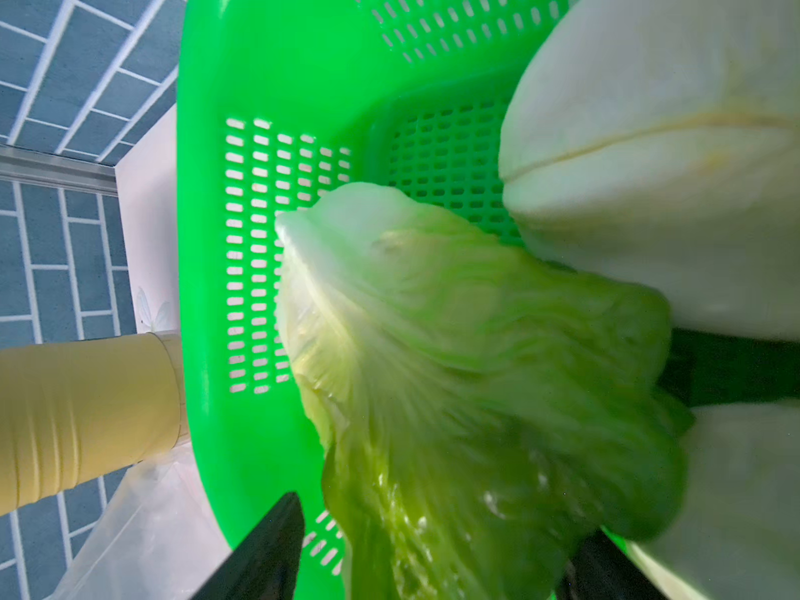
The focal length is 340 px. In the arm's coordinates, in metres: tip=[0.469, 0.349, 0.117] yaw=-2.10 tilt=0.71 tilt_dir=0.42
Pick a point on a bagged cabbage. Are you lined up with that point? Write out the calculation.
Bagged cabbage: pixel (694, 148)
Spot straight below the gripper: (416, 503)
Error right in the picture ≈ 0.057 m
Error up in the picture ≈ 0.083 m
Picture right, in the arm's axes = (cos(yaw), sin(yaw)) = (cos(-2.10), sin(-2.10)) = (-0.505, -0.863)
Picture up, in the arm's axes = (-sin(yaw), cos(yaw)) = (0.863, -0.505)
Move = error right · picture right + error up · picture up = 0.057 · (-0.505, -0.863) + 0.083 · (0.863, -0.505) = (0.043, -0.091) m
New position = tip + move = (0.469, 0.349) + (0.043, -0.091) = (0.512, 0.258) m
Length of the move = √(0.043² + (-0.091)²) = 0.101 m
Lined up (within 0.02 m)? 0.101 ≥ 0.02, so no
